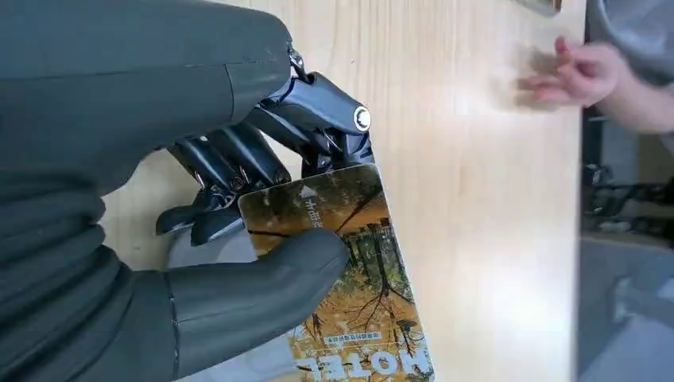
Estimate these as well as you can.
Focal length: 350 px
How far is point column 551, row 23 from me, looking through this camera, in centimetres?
35.2
